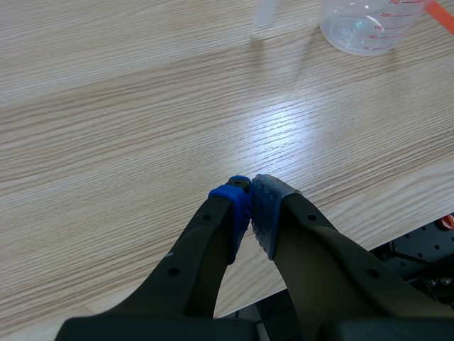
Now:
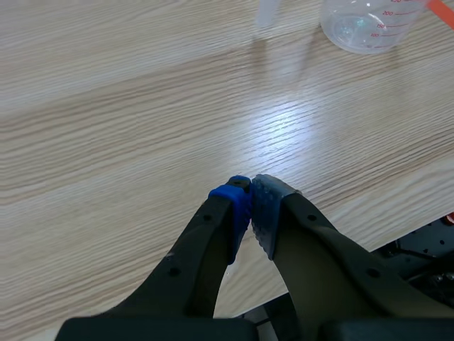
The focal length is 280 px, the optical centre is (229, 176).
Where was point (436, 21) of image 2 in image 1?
[434, 25]
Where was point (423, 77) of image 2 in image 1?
[420, 80]
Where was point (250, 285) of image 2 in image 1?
[241, 284]
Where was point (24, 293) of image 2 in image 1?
[11, 287]
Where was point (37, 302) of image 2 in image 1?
[24, 296]
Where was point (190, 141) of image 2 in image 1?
[185, 138]
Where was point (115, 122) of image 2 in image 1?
[110, 117]
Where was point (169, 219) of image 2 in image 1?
[161, 216]
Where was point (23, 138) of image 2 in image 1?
[16, 131]
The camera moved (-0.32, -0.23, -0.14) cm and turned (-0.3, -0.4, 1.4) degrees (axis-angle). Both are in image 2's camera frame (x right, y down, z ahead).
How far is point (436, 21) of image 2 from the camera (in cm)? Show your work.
Same point in image 1: (434, 25)
Lens distortion: small
Without the rotation = (434, 25) rotated by (0.3, 0.4, -1.4) degrees = (434, 17)
Disparity in y = 17 - 21 = -4 px, too small to triangulate
Estimated depth ≈ 27.4 cm
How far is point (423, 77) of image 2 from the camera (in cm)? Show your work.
Same point in image 1: (420, 80)
Lens distortion: small
Without the rotation = (420, 80) rotated by (0.3, 0.4, -1.4) degrees = (421, 73)
Disparity in y = 73 - 77 = -4 px, too small to triangulate
Estimated depth ≈ 24.3 cm
